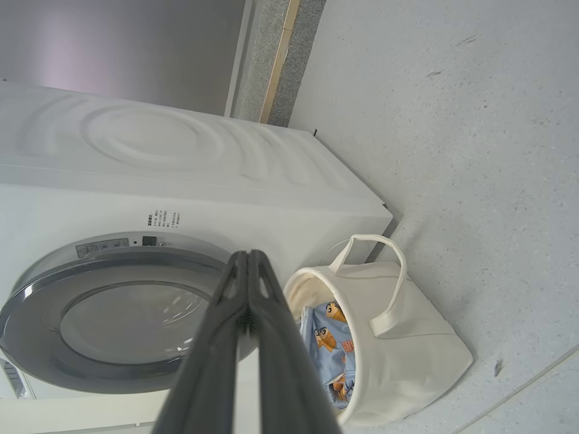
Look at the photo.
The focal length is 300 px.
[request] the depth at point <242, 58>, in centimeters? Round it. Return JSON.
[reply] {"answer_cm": 112}
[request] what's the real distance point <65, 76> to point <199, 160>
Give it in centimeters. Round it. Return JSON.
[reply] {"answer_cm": 88}
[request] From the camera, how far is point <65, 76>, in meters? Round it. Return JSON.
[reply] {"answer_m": 0.95}
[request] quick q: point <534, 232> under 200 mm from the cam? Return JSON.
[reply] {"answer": false}
